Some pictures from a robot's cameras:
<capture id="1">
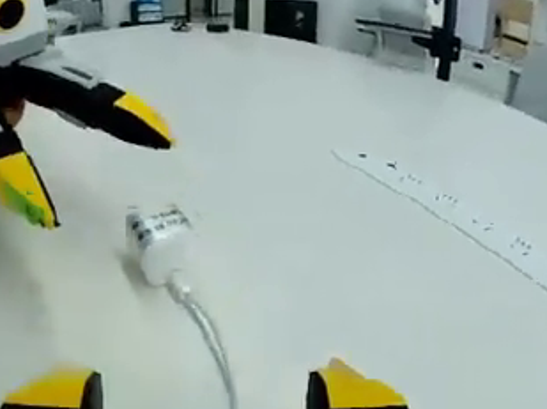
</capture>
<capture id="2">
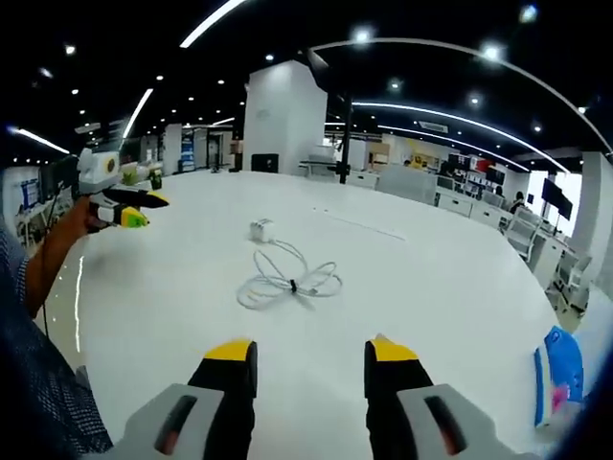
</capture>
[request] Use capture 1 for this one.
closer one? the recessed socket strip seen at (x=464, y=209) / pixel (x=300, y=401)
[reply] pixel (x=300, y=401)
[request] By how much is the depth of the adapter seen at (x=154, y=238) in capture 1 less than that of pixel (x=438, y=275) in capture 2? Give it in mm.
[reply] 102
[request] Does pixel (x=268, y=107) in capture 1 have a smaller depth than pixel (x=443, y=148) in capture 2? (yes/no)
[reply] yes
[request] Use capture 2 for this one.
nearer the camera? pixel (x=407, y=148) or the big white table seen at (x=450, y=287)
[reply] big white table seen at (x=450, y=287)
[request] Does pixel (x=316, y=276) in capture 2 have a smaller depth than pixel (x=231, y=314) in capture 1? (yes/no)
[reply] no
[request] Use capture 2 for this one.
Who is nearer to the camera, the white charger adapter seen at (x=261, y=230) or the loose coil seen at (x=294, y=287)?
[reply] loose coil
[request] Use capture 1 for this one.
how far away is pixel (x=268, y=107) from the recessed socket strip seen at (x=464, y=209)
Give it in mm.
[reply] 313
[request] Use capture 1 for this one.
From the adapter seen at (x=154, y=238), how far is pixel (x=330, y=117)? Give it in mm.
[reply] 372
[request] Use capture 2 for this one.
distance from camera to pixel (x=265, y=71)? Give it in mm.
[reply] 2359
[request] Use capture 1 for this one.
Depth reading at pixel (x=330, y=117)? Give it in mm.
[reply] 512
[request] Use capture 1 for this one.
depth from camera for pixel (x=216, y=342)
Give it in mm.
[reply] 184
